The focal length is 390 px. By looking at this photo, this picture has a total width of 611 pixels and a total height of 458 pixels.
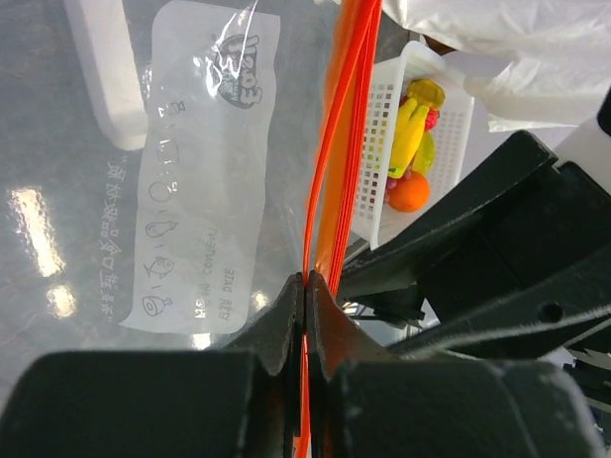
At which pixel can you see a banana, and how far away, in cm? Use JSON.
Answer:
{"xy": [412, 131], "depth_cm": 59.5}

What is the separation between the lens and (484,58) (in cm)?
55.8

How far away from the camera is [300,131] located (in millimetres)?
477

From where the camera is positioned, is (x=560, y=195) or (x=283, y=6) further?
(x=283, y=6)

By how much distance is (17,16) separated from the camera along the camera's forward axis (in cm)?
23.1

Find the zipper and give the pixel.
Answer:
[333, 160]

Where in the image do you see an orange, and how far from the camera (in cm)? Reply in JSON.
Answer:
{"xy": [411, 193], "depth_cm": 65.5}

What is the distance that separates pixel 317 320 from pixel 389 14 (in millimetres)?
494

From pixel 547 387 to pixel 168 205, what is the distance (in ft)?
1.141

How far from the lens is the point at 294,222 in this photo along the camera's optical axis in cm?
51.1

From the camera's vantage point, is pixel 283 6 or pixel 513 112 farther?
pixel 513 112

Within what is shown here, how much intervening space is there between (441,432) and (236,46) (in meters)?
0.393

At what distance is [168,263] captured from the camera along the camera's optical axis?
363mm

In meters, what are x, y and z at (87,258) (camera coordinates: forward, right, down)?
(0.299, -0.168, 0.023)

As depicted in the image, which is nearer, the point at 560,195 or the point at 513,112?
the point at 560,195

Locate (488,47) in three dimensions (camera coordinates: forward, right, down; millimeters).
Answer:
(472, 225, -223)

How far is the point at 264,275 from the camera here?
1.599ft

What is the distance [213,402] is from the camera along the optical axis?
31 mm

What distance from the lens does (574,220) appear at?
0.537ft

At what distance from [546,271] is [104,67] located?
0.935 ft

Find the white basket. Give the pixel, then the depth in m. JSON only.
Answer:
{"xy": [377, 180], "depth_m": 0.452}
